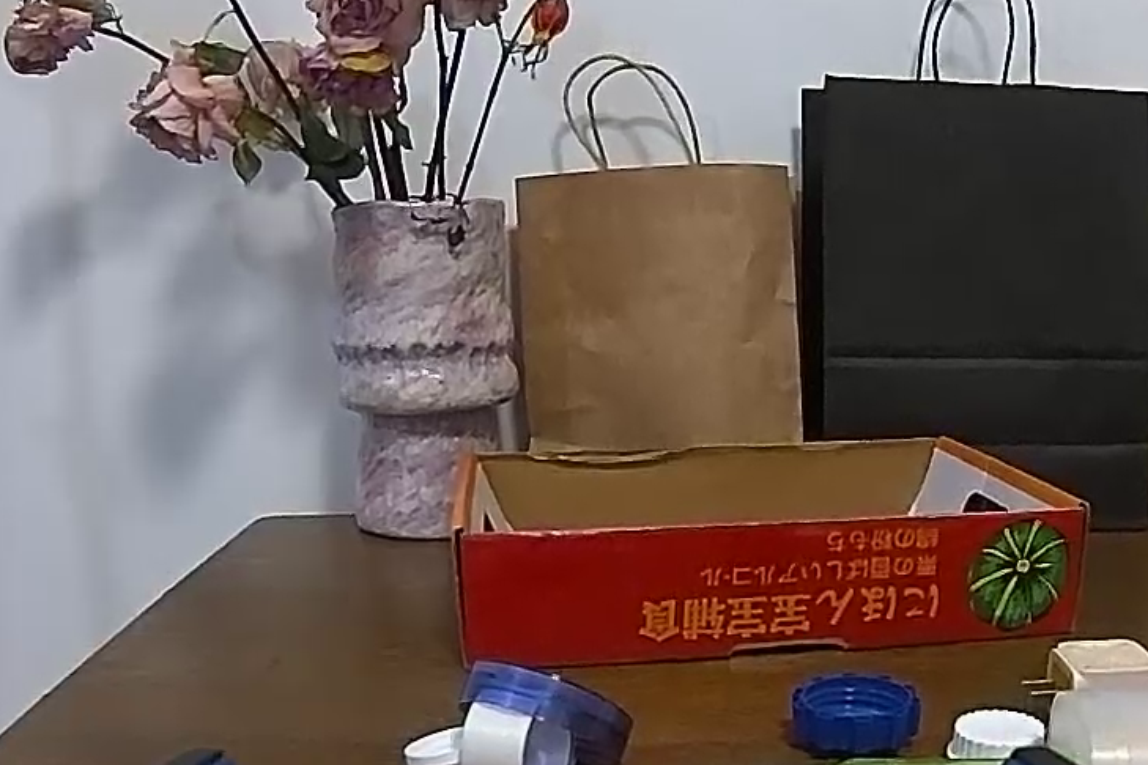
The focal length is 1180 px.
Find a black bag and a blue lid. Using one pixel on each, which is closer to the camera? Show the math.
Black bag: pixel (981, 238), depth ≈ 79.4 cm
Blue lid: pixel (841, 713), depth ≈ 45.4 cm
Depths: 45.4 < 79.4
Answer: blue lid
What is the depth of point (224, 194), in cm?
90.1
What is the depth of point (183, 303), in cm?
91.8
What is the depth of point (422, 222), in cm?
77.7
